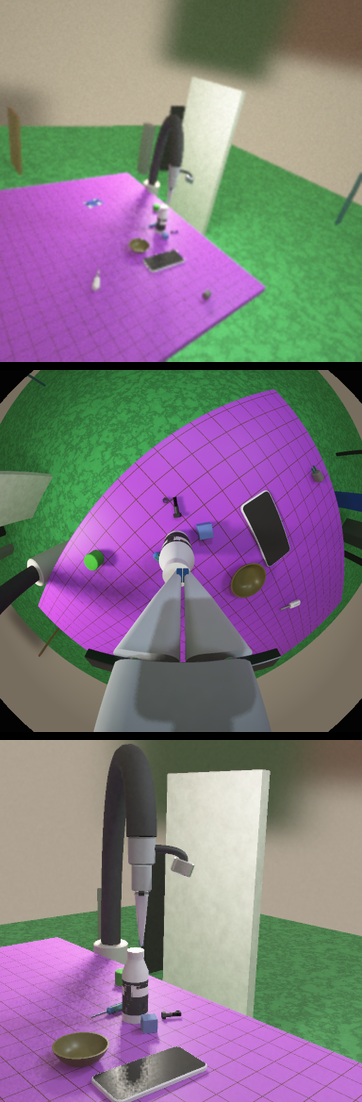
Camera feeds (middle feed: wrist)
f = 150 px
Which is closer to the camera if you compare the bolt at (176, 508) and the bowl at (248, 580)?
The bolt.
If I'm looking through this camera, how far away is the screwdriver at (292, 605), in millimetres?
324 mm.
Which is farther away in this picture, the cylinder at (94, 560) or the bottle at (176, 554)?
The cylinder.
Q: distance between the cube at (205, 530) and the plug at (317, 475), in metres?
0.320 m.
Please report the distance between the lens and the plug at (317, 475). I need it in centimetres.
20.1 cm.
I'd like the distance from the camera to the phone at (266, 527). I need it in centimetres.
25.7 cm.
